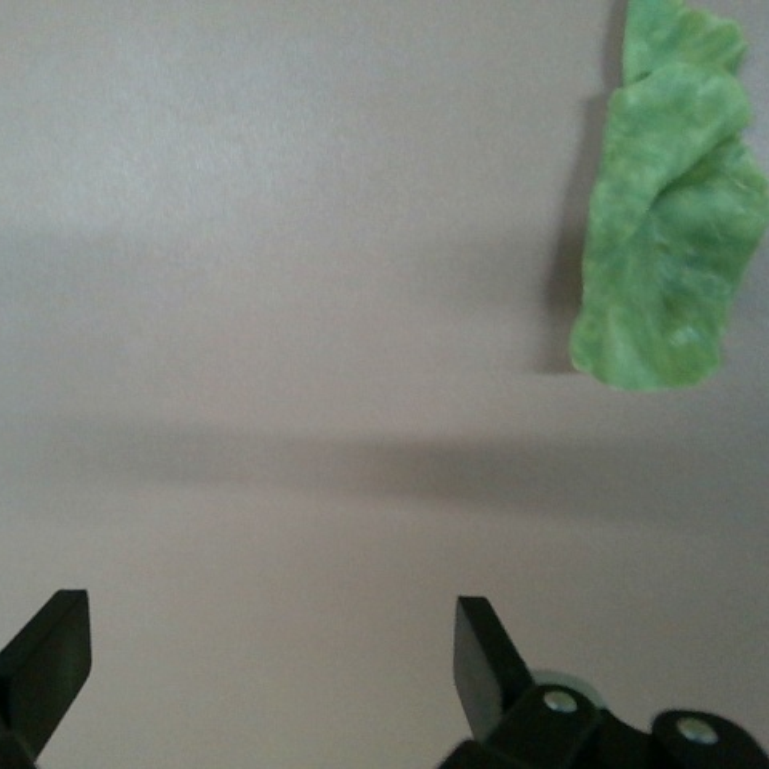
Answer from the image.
1. What's the straight-line gap from fingertip to the crinkled green lettuce? Round it.
Distance from the fingertips to the crinkled green lettuce: 21 cm.
